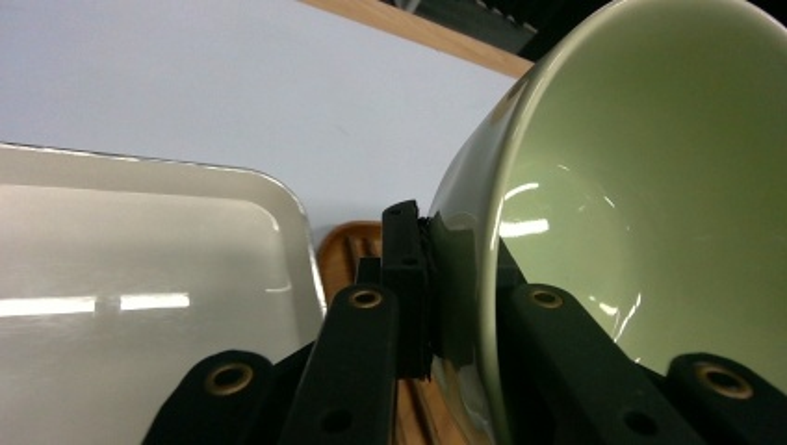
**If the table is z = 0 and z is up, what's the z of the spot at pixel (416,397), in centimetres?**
0.0

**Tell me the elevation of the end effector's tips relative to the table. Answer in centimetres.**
10.9

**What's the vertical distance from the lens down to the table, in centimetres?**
18.8

